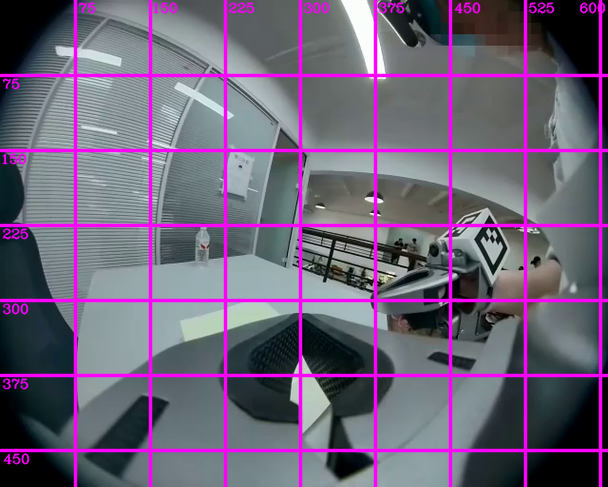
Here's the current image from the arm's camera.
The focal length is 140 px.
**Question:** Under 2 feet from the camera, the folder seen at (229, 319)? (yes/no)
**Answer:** yes

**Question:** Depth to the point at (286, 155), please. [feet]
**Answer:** 7.0 feet

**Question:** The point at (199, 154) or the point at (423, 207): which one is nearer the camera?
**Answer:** the point at (199, 154)

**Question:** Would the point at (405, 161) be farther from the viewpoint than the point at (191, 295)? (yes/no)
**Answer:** yes

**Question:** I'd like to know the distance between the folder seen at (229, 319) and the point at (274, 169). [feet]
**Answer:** 7.4 feet

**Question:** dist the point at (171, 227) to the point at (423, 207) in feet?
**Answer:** 20.1 feet

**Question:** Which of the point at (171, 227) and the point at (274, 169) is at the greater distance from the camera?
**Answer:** the point at (274, 169)

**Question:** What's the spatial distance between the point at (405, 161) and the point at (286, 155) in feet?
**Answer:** 6.1 feet

